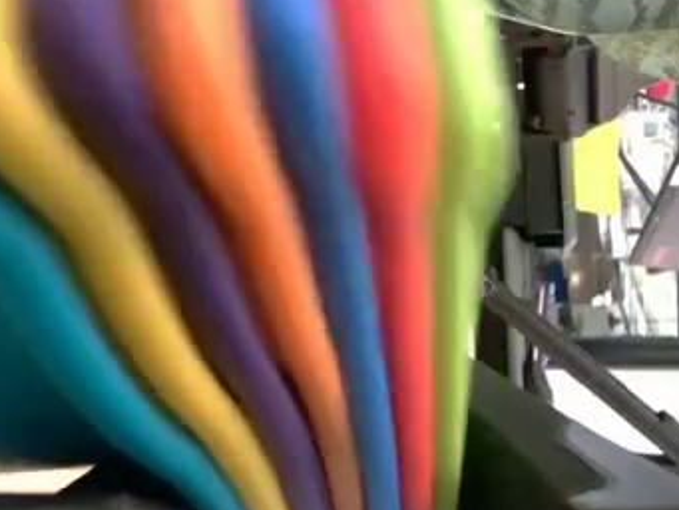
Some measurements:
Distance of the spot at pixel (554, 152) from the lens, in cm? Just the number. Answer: 95.4
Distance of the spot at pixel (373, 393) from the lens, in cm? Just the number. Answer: 7.2
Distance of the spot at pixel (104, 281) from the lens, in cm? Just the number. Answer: 6.0
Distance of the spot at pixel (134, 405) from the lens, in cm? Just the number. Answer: 6.4
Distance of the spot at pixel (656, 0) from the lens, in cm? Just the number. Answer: 19.3
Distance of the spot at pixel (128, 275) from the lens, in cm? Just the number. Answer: 6.0
